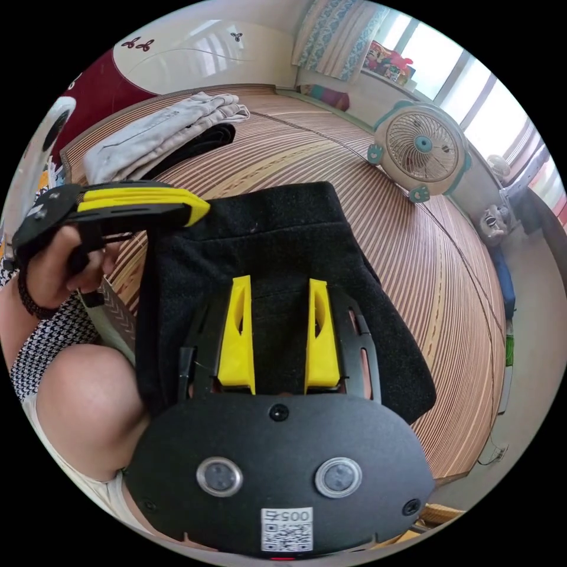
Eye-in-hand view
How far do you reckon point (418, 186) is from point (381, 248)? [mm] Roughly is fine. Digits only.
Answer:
339
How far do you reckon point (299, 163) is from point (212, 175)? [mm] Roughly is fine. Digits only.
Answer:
192
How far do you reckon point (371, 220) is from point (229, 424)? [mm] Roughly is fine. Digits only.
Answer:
370
